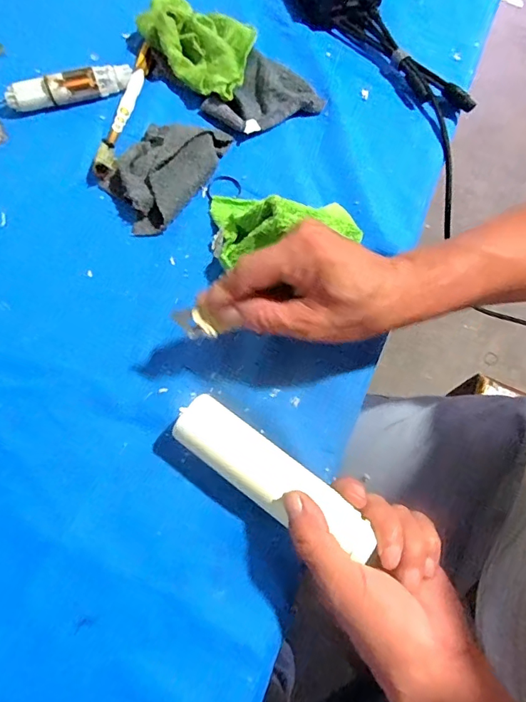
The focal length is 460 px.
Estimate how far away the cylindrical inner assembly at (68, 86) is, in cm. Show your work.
Endpoints: (3, 100), (132, 73)
Physical size: about 12.1 cm
Size in pixels = sqrt((132 - 3)^2 + (100 - 73)^2) = 132 px
Distance = focal length * physical size / size in pixels = 460 * 12.1 / 132 = 42.2 cm
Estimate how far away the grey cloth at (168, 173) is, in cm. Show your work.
Endpoints: (225, 134), (134, 234)
Physical size: about 11.7 cm
Size in pixels = sqrt((225 - 134)^2 + (234 - 134)^2) = 135 px
Distance = focal length * physical size / size in pixels = 460 * 11.7 / 135 = 39.9 cm
